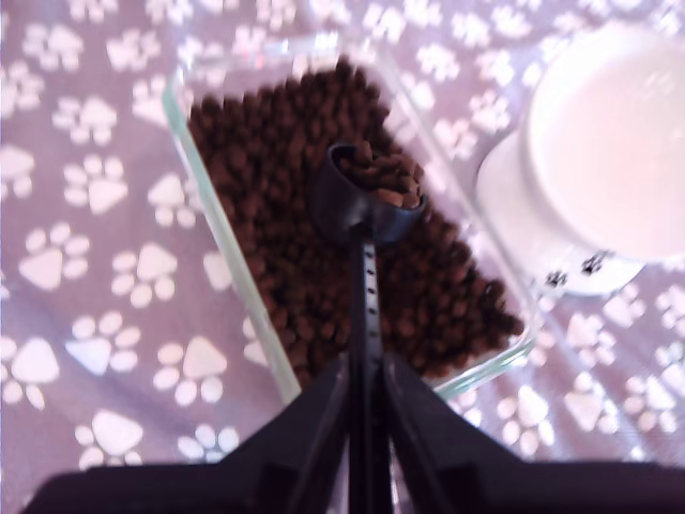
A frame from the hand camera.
Question: how far away is the black spoon at pixel (363,195) from the camera in this shot
Use inches.
Answer: 6.8 inches.

Question: what depth is the spot at pixel (480,145) at
Use inches.
Answer: 13.0 inches.

Question: Depth of the spot at pixel (606,260) from the viewer? Use inches.
Answer: 11.2 inches.

Question: What is the distance between the camera and the spot at pixel (70,395)? Use inches.
Answer: 8.2 inches.

